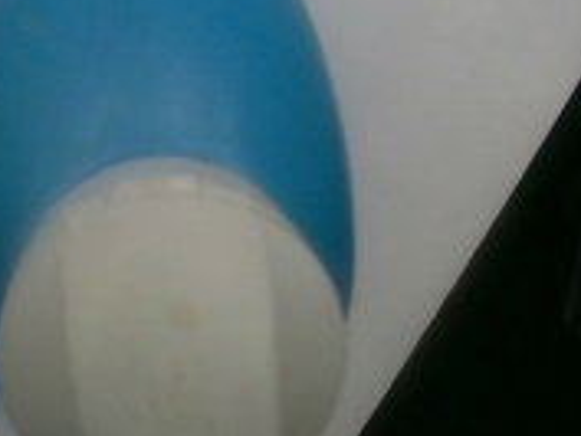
From where this photo was taken, how far away is the point at [408, 267]? [centimetres] Number only.
Answer:
28.6
Between the point at [510, 237] and the point at [434, 77], what's closest to the camera?
Answer:
point at [434, 77]
Is the point at [559, 362] more remote from the camera than the point at [415, 99]?
Answer:
yes
how far apart the point at [434, 77] and the point at [464, 24]
[centimetres] Number only.
Answer:
2.0
Distance of the point at [480, 54] from the lens? [centimetres] Number only.
Answer:
26.5
Depth estimate for the point at [464, 24], please. [centimetres] Number only.
Answer:
26.0
